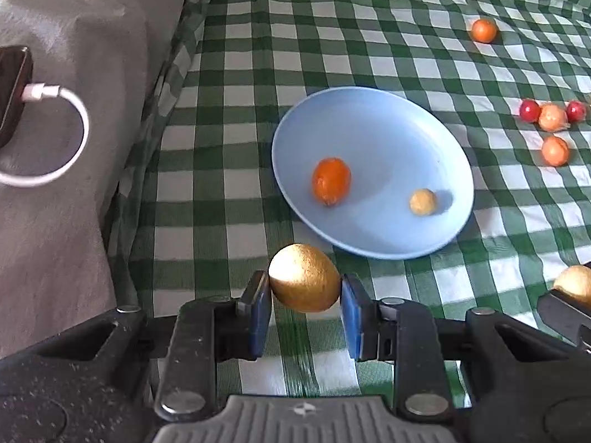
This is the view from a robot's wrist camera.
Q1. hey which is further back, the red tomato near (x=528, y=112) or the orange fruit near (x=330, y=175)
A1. red tomato

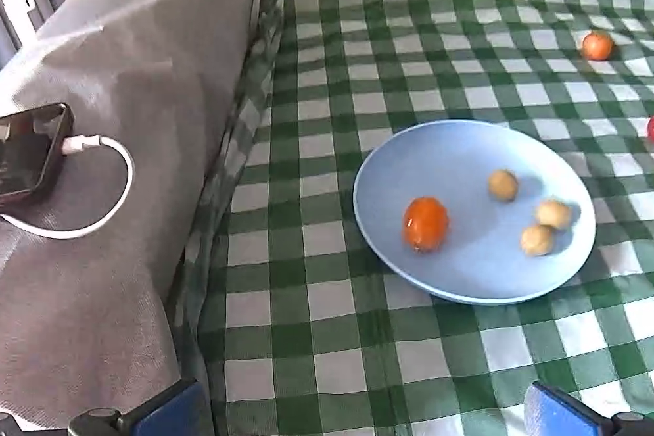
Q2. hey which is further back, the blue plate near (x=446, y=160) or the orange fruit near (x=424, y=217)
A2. blue plate

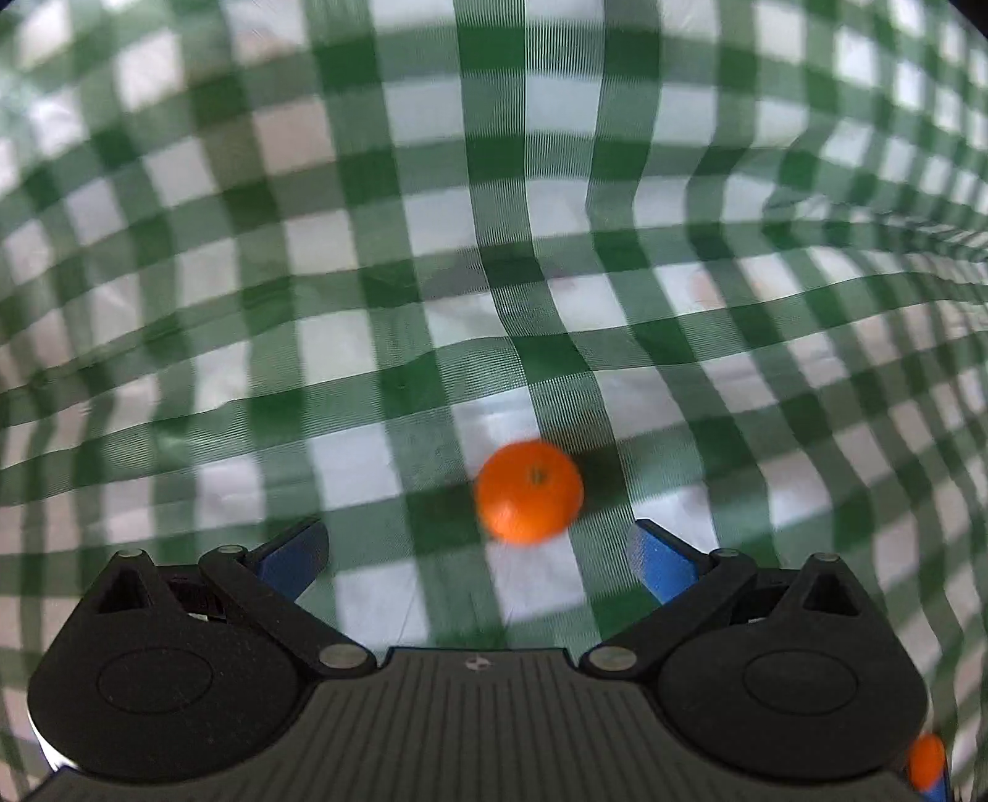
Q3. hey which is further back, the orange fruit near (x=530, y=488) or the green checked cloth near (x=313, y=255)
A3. green checked cloth

